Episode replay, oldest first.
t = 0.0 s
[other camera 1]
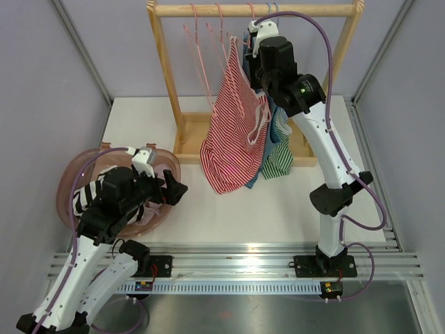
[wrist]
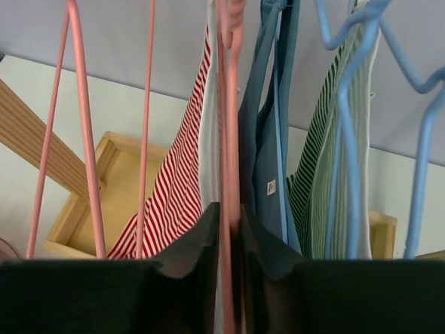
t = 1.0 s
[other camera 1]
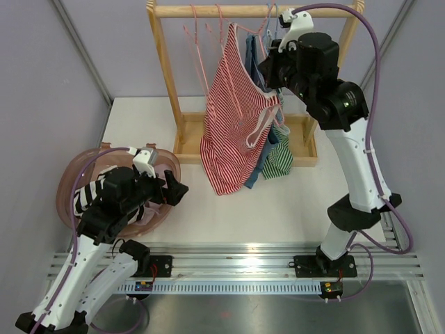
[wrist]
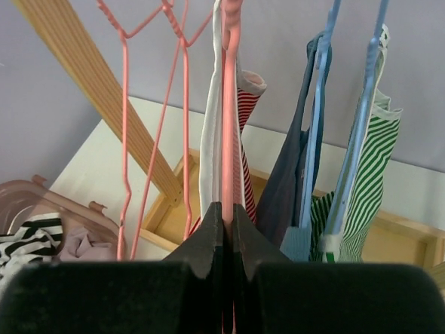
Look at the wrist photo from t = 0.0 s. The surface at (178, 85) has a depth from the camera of six hundred thirty-four millimetres.
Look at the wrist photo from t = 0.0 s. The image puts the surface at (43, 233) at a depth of five hundred forty-nine millimetres.
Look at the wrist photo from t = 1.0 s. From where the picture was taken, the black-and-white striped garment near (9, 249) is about six hundred seven millimetres away.
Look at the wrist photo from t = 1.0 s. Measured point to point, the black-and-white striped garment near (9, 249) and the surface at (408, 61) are eight hundred twenty-four millimetres apart.
